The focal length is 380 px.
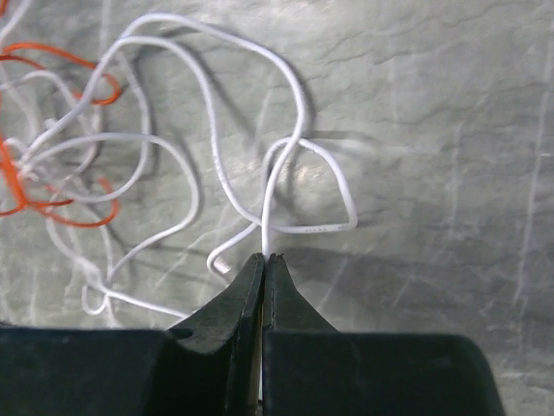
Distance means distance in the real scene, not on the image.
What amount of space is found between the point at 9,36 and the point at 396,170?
0.181 m

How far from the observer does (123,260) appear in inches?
7.64

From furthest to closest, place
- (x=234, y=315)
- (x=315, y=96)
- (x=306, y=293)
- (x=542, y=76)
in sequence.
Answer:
(x=306, y=293) → (x=315, y=96) → (x=542, y=76) → (x=234, y=315)

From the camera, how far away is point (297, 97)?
5.29 inches

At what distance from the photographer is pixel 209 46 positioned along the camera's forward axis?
14.1cm

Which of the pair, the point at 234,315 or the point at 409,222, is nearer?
the point at 234,315

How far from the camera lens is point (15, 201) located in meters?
0.209

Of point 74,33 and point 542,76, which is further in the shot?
point 74,33

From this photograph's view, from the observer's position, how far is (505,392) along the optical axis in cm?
14.1

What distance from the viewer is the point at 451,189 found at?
12.5 cm

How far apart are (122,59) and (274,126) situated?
7.1cm

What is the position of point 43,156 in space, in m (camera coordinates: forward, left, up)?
(0.186, 0.115, 0.025)

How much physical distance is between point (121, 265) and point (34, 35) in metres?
0.112

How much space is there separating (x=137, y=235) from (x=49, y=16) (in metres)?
0.102

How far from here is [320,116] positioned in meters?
0.134

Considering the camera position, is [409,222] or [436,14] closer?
[436,14]

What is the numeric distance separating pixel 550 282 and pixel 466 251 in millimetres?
28

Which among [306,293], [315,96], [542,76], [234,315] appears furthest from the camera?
[306,293]

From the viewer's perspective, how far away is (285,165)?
14.5 cm

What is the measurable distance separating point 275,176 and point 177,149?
0.150ft

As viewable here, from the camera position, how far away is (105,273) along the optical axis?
7.94 inches

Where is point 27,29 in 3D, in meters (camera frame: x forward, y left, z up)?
(0.169, 0.110, 0.079)

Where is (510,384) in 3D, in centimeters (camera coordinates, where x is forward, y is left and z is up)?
(13.9, -8.8, -6.6)
